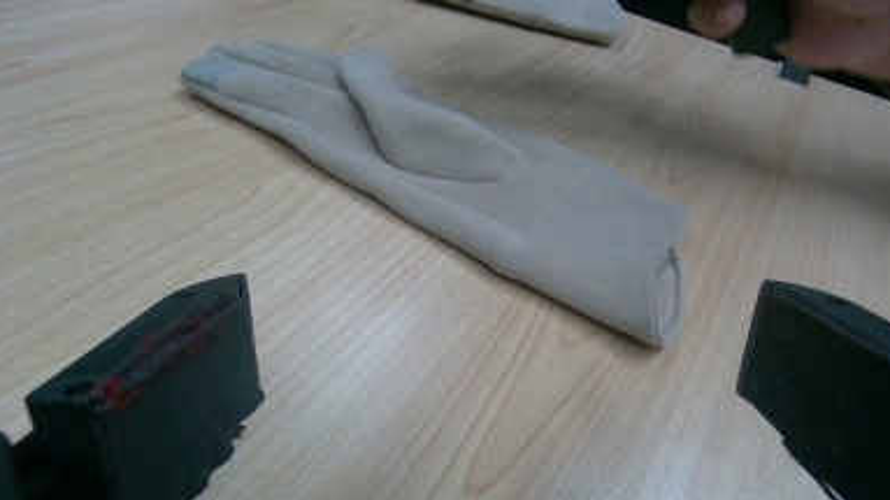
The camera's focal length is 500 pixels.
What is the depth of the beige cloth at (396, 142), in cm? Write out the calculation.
Physical size ≈ 23.7 cm
Edge pixels: (210, 52), (682, 282)
Size in the image = √((682 - 210)² + (282 - 52)²) = 525 px
Depth = focal length · physical size / size in the image = 500 · 23.7 / 525 = 22.6 cm
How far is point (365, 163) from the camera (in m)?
0.209
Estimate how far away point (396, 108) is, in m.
0.213
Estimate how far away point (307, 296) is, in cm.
16.2
